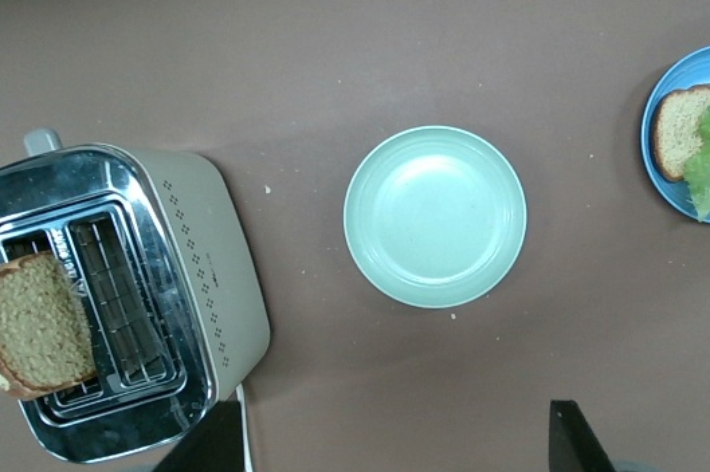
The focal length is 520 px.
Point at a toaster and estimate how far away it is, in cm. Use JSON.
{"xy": [141, 228], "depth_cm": 40.3}
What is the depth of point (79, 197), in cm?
39.8
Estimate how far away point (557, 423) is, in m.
0.138
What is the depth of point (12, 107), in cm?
57.1
